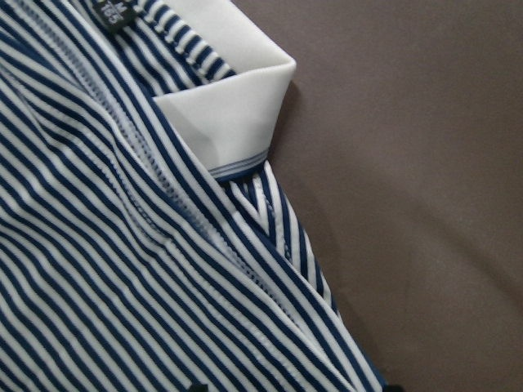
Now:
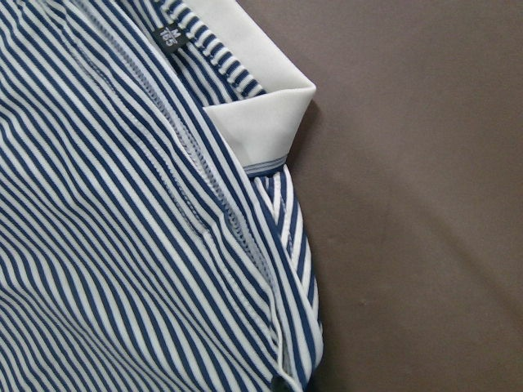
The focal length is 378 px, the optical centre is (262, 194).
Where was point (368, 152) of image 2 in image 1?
[382, 178]
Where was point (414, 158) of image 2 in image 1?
[438, 185]
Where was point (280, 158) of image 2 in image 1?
moved
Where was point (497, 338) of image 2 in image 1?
out of view
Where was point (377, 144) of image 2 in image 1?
[392, 168]
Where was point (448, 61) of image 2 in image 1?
[473, 66]
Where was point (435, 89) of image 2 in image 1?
[460, 100]
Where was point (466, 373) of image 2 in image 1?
out of view
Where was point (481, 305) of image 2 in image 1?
out of view
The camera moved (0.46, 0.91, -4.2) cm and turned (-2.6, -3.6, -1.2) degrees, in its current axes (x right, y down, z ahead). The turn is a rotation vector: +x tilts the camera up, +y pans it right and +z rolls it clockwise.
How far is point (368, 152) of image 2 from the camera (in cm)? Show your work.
Match in image 1: (382, 178)
Lens distortion: small
Without the rotation = (382, 178) rotated by (2.6, 3.6, 1.2) degrees = (410, 163)
Shift in x = 410 - 368 = 42 px
Pixels from centre = 410 - 262 = 148 px
Depth = (focal length · move right - pixels from centre · move ahead) / shift = (378 · 0.46 - 148 · (-4.2)) / 42 = (173.88 - (-621.6)) / 42 = 795.48 / 42 = 18.9 cm
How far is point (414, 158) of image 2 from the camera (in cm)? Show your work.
Match in image 1: (438, 185)
Lens distortion: small
Without the rotation = (438, 185) rotated by (2.6, 3.6, 1.2) degrees = (469, 171)
Shift in x = 469 - 414 = 55 px
Pixels from centre = 469 - 262 = 207 px
Depth = (focal length · move right - pixels from centre · move ahead) / shift = (378 · 0.46 - 207 · (-4.2)) / 55 = (173.88 - (-869.4)) / 55 = 1043.28 / 55 = 19.0 cm
